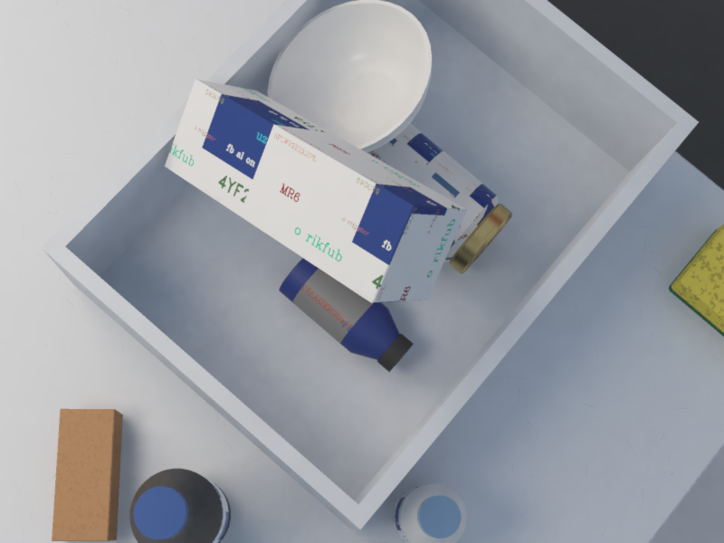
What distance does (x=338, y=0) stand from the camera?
88.4cm

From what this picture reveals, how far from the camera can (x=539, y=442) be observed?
874 mm

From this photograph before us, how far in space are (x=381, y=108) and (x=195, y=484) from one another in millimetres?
329

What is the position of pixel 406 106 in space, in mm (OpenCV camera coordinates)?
(35, -129, 831)

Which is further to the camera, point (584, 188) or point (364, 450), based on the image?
point (584, 188)

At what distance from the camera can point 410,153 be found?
84.5cm

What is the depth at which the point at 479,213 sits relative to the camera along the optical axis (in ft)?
2.749

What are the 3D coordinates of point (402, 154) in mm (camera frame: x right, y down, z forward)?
(32, -93, 844)

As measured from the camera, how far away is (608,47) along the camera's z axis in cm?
138.0

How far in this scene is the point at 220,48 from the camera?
0.933 metres

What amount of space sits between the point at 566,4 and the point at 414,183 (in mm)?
733

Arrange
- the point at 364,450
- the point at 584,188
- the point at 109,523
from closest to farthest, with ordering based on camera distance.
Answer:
the point at 109,523 < the point at 364,450 < the point at 584,188

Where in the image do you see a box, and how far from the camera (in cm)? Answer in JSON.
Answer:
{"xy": [315, 193], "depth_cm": 71.1}

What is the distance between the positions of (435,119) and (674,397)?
0.311m

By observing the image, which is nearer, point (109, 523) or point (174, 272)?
point (109, 523)

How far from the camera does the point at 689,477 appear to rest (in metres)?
0.876

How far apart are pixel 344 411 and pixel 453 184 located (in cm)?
20.3

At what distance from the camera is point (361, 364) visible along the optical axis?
87.5 centimetres
